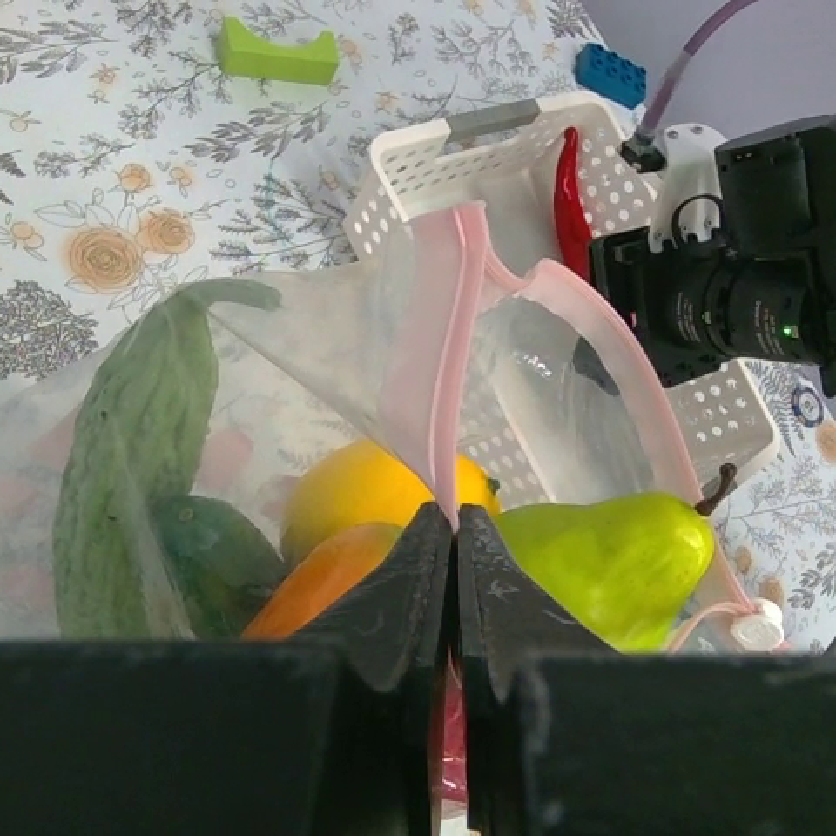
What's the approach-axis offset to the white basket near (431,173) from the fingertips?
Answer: 14.8 inches
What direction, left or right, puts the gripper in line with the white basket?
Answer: left
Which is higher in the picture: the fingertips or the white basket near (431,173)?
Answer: the white basket near (431,173)
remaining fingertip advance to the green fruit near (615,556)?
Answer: 1.2 inches
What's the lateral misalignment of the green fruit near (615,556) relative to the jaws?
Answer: 1.9 inches right
